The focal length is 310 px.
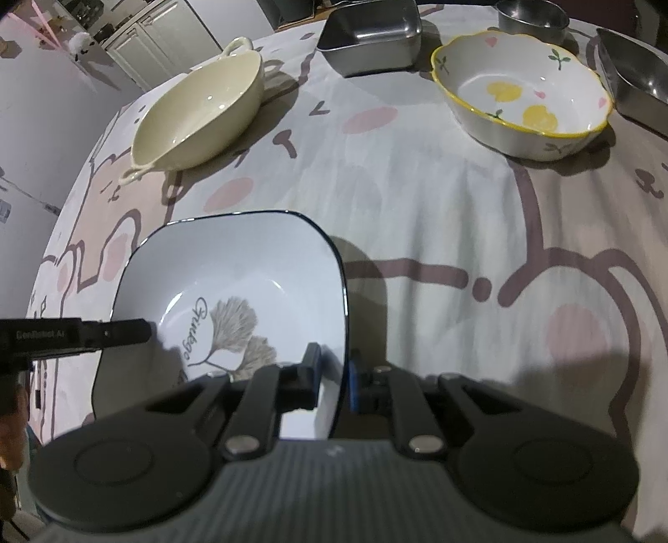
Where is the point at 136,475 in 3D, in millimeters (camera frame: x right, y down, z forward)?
(-37, 36, 41)

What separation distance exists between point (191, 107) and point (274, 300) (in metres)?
0.330

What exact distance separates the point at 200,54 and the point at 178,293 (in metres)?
2.404

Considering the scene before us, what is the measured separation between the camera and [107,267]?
30.4cm

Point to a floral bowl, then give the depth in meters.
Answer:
[521,92], 0.211 meters

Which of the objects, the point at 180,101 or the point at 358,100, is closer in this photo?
the point at 358,100

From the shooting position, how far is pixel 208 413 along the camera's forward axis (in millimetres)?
68

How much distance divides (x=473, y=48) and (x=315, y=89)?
6.84 inches

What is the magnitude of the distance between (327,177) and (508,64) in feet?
0.742

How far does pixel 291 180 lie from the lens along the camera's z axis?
0.249 metres

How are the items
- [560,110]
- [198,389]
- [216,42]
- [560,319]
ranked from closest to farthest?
[198,389] → [560,319] → [560,110] → [216,42]

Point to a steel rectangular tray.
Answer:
[371, 37]

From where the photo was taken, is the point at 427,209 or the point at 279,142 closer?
the point at 427,209

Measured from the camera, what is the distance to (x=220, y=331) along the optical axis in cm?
19.7

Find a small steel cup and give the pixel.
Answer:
[532,16]

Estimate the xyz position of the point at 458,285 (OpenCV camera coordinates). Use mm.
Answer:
(75, 1, 178)

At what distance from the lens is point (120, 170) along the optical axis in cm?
38.5

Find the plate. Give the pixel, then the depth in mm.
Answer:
[250, 267], 200 mm

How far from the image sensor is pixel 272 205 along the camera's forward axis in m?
0.245

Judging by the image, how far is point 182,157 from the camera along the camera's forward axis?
27.1 cm

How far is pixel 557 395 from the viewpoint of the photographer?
137mm
